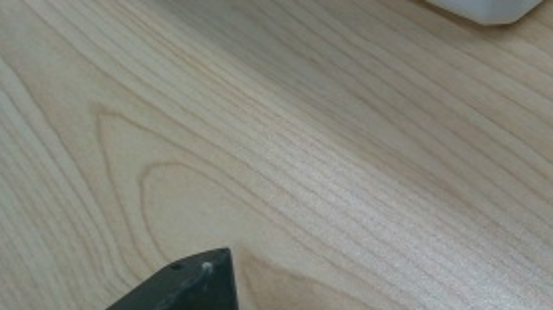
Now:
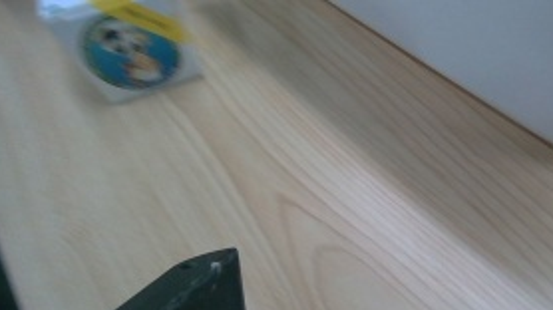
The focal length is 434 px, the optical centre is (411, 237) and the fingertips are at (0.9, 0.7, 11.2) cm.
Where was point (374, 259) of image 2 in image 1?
[225, 172]
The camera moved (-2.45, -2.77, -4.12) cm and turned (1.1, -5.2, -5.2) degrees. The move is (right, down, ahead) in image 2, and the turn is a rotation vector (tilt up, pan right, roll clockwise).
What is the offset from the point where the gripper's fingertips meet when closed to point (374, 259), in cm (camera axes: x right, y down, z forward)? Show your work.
In image 1: (225, 172)
Lens distortion: small
Corrected for the turn = (225, 172) rotated by (-1.1, 5.2, 5.2) degrees = (276, 168)
Disparity in x = 276 - 374 = -98 px
Pixels from centre = 276 - 411 = -135 px
Depth = (focal length * move right - pixels from centre * move ahead) / disparity = (434 * (-2.45) - (-135) * (-4.12)) / (-98) = (-1063.3 - 556.2) / (-98) = -1619.5 / (-98) = 16.5 cm
Right of the camera = (x - centre x) * depth / focal length = (374 - 411) * 16.5 / 434 = -1.4 cm
Down from the camera = (y - centre y) * depth / focal length = (259 - 237) * 16.5 / 434 = 0.8 cm
Offset = (right, down, depth) - fingertips = (-1.4, 0.8, 16.5) - (0.9, 0.7, 11.2) = (-2.3, 0.1, 5.3) cm
Between the fingers? no
